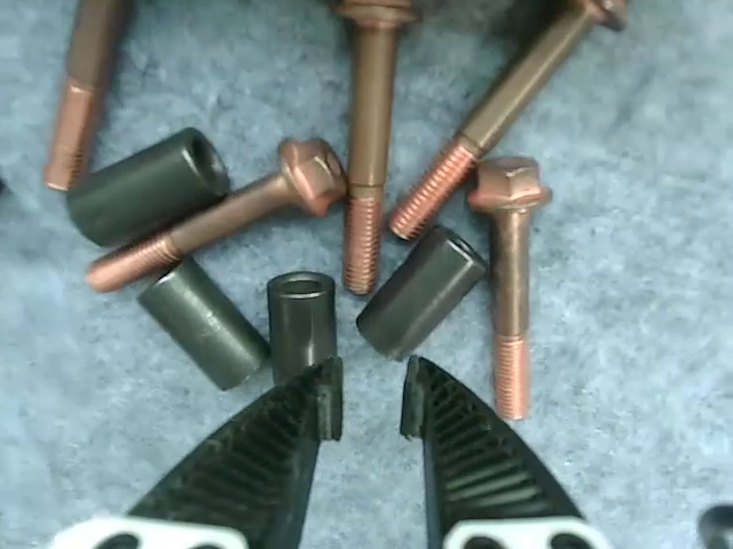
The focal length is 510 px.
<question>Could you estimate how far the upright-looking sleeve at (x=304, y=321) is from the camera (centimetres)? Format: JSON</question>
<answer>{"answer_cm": 13.1}</answer>
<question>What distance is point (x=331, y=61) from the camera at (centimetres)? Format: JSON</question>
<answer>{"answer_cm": 12.3}</answer>
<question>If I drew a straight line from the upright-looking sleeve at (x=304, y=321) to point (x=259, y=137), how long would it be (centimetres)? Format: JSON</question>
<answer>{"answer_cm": 4.8}</answer>
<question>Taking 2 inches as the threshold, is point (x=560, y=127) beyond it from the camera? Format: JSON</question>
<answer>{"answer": true}</answer>
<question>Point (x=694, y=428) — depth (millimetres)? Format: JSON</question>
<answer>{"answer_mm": 156}</answer>
